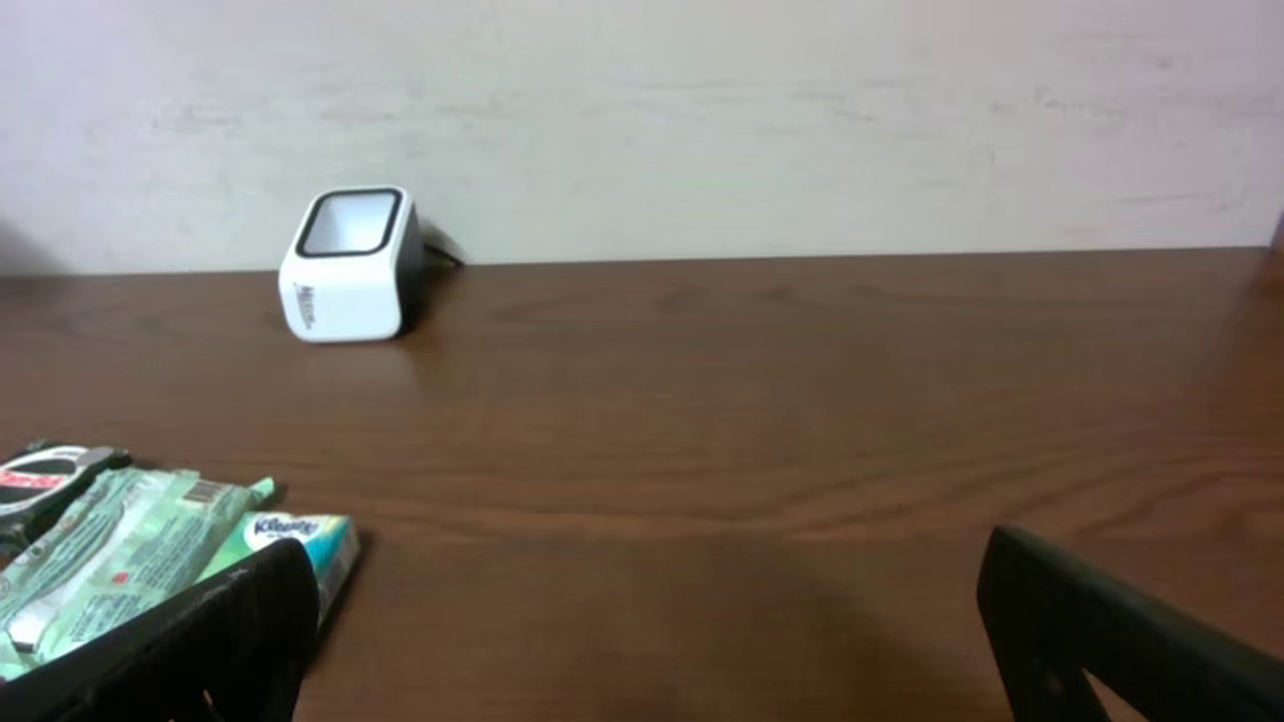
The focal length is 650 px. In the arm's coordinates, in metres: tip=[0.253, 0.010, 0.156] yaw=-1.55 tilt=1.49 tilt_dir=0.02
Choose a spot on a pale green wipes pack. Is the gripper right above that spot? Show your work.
Pale green wipes pack: at (135, 538)
Spot straight below the gripper: below the image
Gap right in the image ≈ -0.230 m
Gap up in the image ≈ 0.143 m
Image right, in the arm's axes = (cos(yaw), sin(yaw)) = (cos(-1.55), sin(-1.55)) = (0.021, -1.000)
Image up, in the arm's axes = (-sin(yaw), cos(yaw)) = (1.000, 0.021)
Move = gap right * image right + gap up * image up = -0.230 * (0.021, -1.000) + 0.143 * (1.000, 0.021) = (0.138, 0.233) m
New position = tip + move = (0.253, 0.010) + (0.138, 0.233) = (0.391, 0.243) m
Length of the move = sqrt(0.138^2 + 0.233^2) = 0.271 m
Lined up (within 0.02 m)? 0.271 >= 0.02, so no
